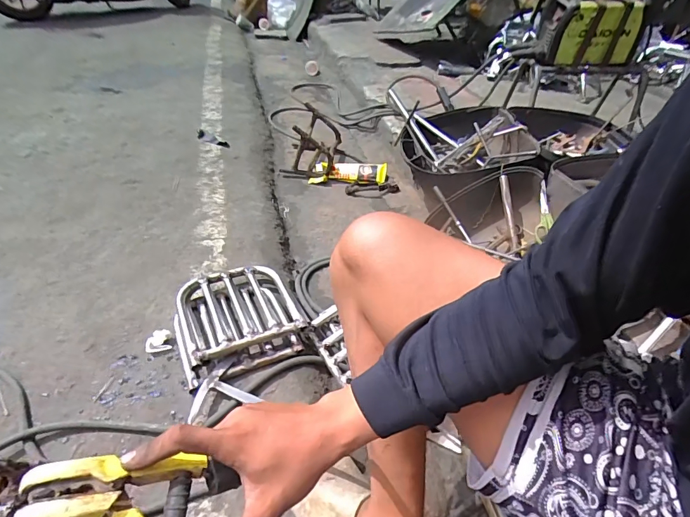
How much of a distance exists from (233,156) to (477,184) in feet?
3.188

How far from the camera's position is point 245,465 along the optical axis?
334mm

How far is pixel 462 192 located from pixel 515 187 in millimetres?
144

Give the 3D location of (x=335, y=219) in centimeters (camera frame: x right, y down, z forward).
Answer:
(-3.4, -13.6, 141.1)

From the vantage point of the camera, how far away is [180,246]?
1.139 m

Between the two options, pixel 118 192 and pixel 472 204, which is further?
pixel 118 192

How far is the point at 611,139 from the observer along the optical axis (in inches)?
52.81

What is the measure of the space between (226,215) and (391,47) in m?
1.900

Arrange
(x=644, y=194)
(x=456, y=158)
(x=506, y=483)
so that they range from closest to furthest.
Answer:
(x=644, y=194)
(x=506, y=483)
(x=456, y=158)

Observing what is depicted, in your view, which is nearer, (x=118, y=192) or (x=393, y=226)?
(x=393, y=226)

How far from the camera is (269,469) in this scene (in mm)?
335

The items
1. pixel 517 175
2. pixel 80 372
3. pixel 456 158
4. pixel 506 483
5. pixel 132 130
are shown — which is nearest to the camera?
pixel 506 483

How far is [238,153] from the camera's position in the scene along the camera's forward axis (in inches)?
64.33

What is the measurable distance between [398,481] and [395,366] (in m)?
0.273

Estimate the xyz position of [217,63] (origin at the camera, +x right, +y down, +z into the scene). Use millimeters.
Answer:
(-798, -1227, 2540)

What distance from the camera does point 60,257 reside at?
42.27 inches

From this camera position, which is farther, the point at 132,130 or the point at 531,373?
the point at 132,130

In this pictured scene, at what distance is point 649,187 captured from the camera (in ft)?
0.806

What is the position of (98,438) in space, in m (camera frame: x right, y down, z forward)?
(-0.444, 0.324, 0.730)

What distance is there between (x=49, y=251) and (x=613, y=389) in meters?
1.281

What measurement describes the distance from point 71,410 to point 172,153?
1.092 meters

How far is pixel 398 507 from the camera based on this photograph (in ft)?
1.810

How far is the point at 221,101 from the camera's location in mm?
2018
